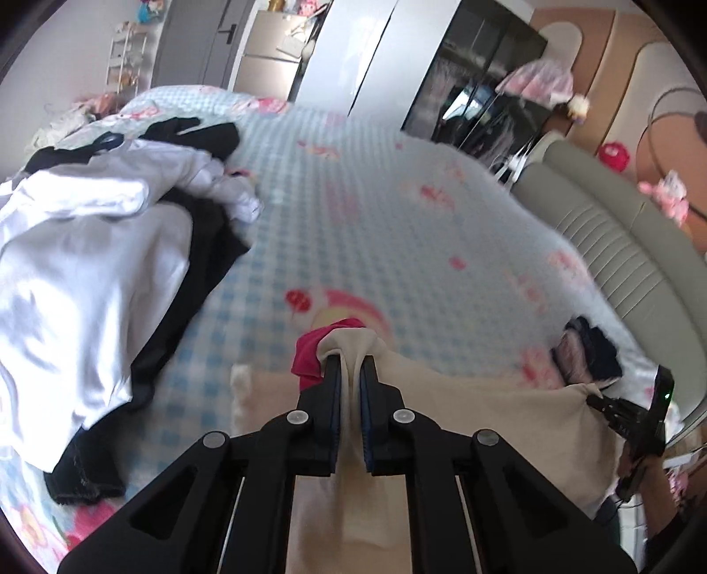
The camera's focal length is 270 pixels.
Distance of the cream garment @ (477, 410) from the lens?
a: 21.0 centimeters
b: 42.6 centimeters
a
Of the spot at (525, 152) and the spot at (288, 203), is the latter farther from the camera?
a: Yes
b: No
b
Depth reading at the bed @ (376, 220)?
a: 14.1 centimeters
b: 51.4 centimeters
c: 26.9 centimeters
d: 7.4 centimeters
b
